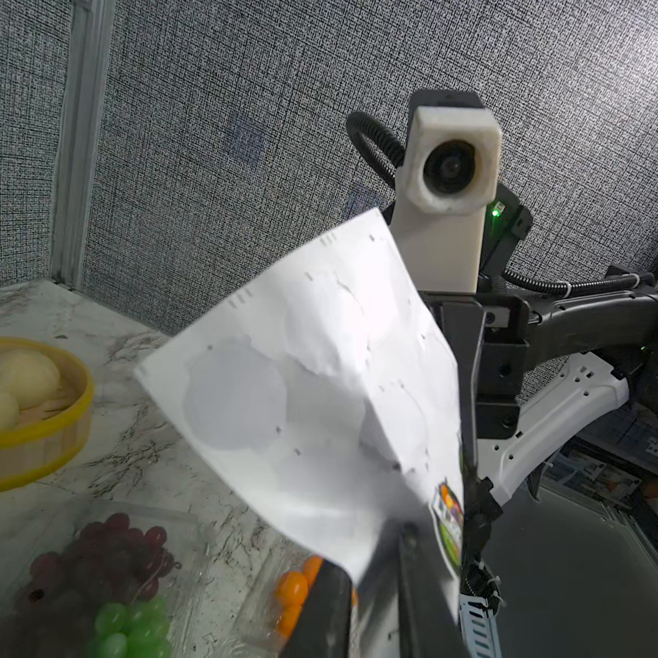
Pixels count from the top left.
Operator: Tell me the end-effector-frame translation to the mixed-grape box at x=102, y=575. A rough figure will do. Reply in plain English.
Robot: It's 19 cm to the left, 18 cm down and 10 cm forward.
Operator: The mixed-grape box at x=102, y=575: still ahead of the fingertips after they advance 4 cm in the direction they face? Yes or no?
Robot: Yes.
